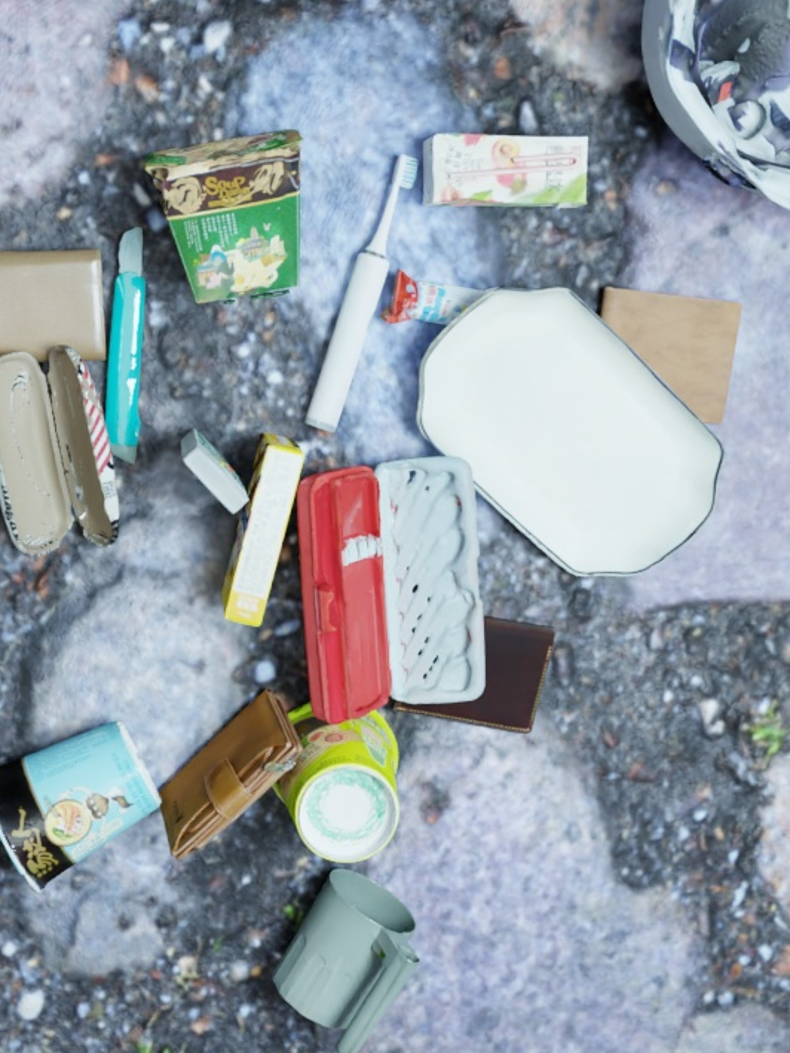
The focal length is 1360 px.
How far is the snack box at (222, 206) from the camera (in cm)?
101.9
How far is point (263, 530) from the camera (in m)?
1.050
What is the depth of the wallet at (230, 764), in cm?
108.6
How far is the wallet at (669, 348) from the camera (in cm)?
109.4
